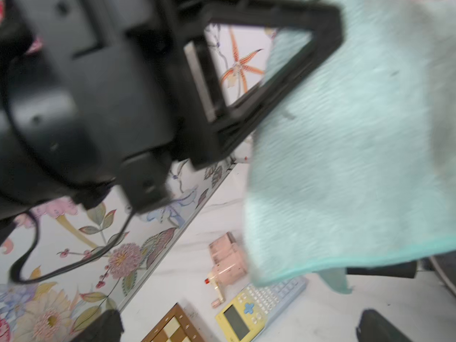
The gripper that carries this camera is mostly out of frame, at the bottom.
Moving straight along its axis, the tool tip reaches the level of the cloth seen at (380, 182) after 5.7 cm.
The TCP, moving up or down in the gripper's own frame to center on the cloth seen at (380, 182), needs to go 3.1 cm up.
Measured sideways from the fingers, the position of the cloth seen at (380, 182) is 7.5 cm right.
